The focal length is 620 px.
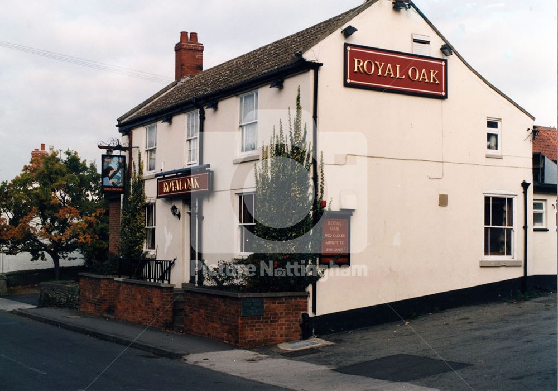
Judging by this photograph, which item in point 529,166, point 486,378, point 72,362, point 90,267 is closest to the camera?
point 486,378

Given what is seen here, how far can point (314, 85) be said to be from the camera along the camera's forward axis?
14.4 metres

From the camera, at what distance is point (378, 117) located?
1543 centimetres

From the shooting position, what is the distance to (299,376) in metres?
10.7

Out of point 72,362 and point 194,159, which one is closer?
point 72,362

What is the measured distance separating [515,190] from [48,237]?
69.6 feet

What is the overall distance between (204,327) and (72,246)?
17812 millimetres

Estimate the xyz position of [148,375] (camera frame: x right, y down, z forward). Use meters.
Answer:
(-2.30, 3.16, 10.83)

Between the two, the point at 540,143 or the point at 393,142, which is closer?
the point at 393,142

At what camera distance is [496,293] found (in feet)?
56.0

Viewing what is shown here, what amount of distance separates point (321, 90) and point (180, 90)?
955 centimetres

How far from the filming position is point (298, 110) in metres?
14.7

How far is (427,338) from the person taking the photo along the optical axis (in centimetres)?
1314

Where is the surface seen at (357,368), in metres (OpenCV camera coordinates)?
(1.42, 3.12, 11.12)

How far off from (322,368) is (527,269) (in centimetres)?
902

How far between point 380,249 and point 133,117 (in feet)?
38.7

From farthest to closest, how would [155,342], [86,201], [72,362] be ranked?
[86,201], [155,342], [72,362]

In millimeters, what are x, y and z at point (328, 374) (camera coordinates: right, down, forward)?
(878, 3144, 10812)

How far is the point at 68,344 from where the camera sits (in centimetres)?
1433

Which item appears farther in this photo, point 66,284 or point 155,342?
point 66,284

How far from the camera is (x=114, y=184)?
71.9 feet

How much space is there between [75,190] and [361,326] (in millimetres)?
20080

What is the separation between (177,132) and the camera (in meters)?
19.9
